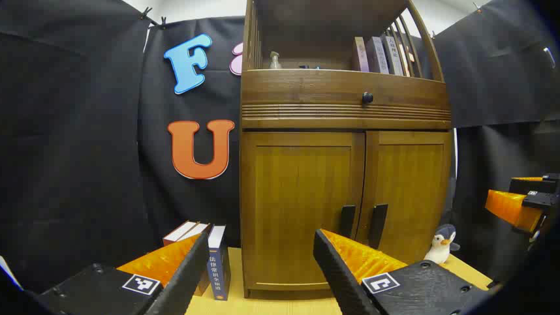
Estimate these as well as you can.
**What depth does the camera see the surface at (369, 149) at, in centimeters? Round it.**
43 centimeters.

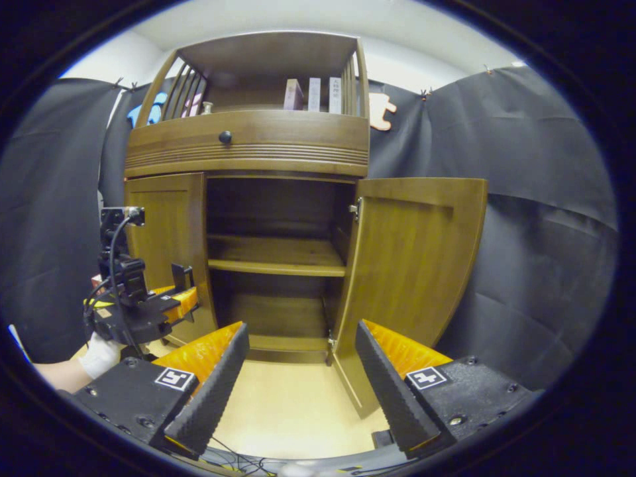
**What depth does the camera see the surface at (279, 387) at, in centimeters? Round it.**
43 centimeters.

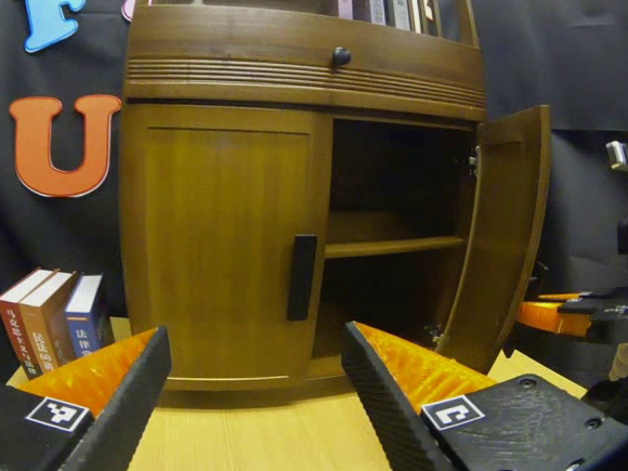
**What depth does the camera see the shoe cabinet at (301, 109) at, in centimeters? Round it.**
42 centimeters.

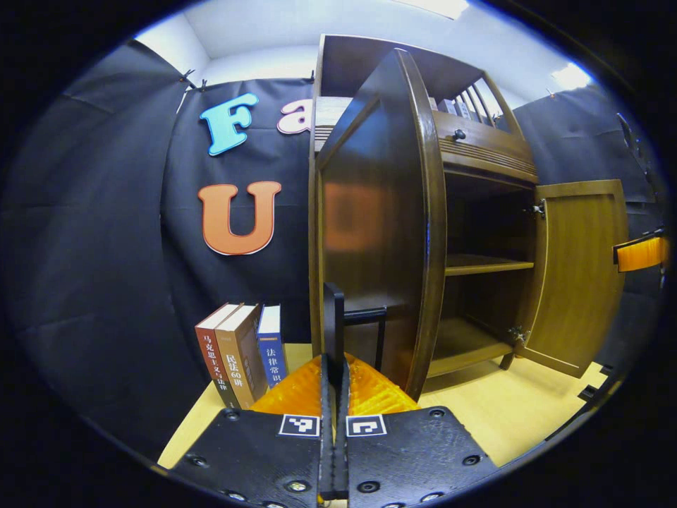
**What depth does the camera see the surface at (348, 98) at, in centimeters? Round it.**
33 centimeters.

